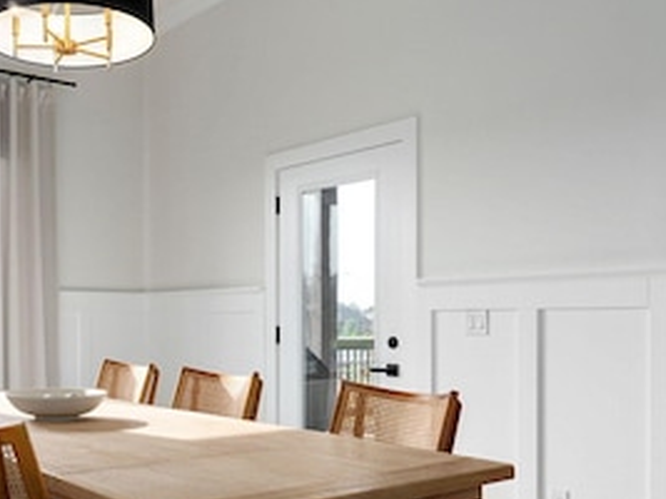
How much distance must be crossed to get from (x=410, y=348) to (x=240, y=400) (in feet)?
3.91

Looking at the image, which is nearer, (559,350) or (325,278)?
(559,350)

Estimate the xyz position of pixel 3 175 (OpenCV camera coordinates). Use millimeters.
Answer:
(-2071, -485, 4683)

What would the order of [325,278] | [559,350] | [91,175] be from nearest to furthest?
[559,350] → [325,278] → [91,175]

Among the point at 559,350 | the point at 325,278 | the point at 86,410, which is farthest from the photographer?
the point at 325,278

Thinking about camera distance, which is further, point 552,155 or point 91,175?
point 91,175

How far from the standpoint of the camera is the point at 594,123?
335 cm

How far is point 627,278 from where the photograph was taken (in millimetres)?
3150

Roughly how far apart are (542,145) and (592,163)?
0.75 ft

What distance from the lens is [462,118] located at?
3771 mm

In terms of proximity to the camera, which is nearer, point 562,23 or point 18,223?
point 562,23

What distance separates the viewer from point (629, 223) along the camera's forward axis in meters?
3.23

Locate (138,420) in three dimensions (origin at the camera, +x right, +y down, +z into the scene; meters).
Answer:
(-0.64, 0.56, 2.46)

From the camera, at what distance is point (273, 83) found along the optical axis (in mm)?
4680

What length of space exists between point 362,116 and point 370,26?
43 centimetres

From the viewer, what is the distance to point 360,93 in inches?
166

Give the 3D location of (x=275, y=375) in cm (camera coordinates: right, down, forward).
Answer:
(-34, 73, 451)

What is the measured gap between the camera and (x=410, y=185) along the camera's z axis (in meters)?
3.92

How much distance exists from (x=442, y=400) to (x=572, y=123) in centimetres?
161

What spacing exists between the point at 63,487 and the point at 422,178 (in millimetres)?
2702

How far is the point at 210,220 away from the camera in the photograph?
16.5 ft

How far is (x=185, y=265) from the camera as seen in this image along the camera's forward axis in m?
5.17

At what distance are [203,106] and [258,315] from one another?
4.86 feet
